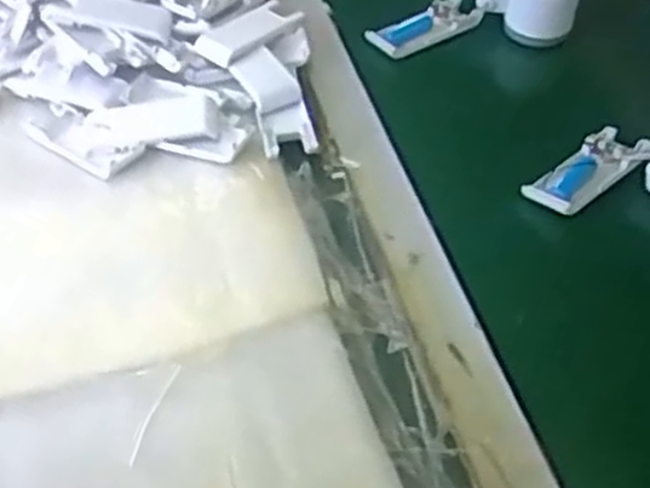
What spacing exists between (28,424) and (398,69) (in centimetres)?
47.1

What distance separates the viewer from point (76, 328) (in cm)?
54.5

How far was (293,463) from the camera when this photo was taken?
1.584 ft

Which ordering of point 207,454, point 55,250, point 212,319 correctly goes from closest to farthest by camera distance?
point 207,454
point 212,319
point 55,250

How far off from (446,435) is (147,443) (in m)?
0.17

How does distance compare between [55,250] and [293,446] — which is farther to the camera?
[55,250]

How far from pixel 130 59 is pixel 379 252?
0.27 metres

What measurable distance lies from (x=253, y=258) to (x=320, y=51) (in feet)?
0.89

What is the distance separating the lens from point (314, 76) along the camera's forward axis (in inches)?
28.93

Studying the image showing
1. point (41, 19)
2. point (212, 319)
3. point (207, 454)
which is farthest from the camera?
point (41, 19)

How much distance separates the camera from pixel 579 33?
2.957ft

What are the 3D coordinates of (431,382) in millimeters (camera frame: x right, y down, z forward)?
(65, 84, 525)

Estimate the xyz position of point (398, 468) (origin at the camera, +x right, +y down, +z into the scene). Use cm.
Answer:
(4.1, 12.6, 48.3)

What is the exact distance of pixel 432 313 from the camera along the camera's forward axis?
1.812ft

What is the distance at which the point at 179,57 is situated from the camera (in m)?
0.70

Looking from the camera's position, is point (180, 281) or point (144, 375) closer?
point (144, 375)

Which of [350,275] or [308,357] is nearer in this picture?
[308,357]

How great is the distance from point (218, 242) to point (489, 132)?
13.20 inches

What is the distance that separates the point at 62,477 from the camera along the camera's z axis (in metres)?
0.47

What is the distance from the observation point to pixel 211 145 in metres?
0.64

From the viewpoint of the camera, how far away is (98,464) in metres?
0.48

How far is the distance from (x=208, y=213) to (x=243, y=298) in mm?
79

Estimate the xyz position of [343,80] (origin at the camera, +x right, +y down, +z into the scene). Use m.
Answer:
(0.016, -0.142, 0.750)
